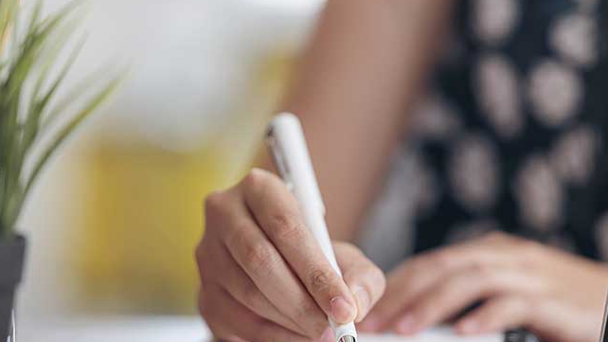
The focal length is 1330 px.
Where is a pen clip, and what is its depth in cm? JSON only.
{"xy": [278, 159], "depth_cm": 68.5}
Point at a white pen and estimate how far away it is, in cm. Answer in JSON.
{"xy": [309, 204], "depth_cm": 65.9}
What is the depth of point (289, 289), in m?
0.615
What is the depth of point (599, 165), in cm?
100.5
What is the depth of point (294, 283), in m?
0.616
